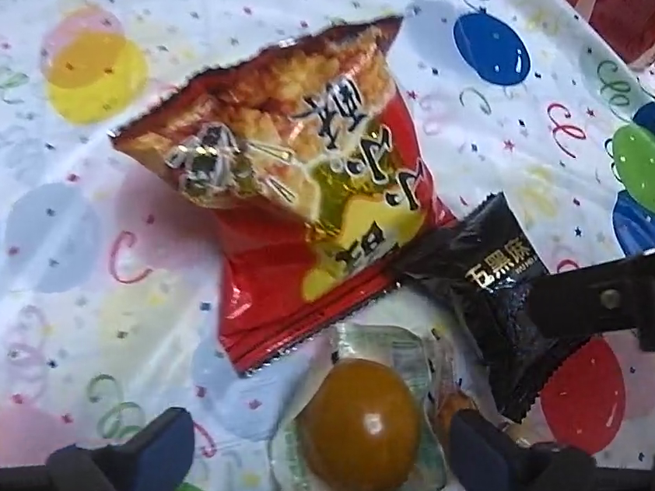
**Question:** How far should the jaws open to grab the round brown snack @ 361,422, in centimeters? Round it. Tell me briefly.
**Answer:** A gripper closing on the round brown snack @ 361,422 needs an opening of about 4 cm.

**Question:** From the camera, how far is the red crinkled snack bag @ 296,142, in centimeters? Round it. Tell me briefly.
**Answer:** From the lens, the red crinkled snack bag @ 296,142 is about 16 cm away.

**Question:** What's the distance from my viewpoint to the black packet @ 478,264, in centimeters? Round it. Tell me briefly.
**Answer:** The black packet @ 478,264 has a depth from the camera of 20 cm.

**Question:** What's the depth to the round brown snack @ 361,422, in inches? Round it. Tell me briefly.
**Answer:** The camera sees the round brown snack @ 361,422 at a depth of 7 in.

